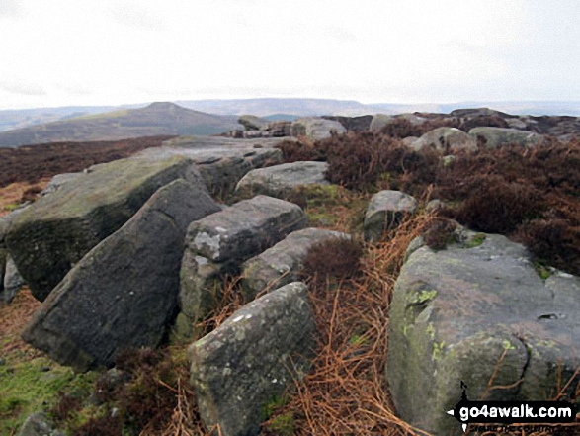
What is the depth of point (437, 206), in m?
6.65
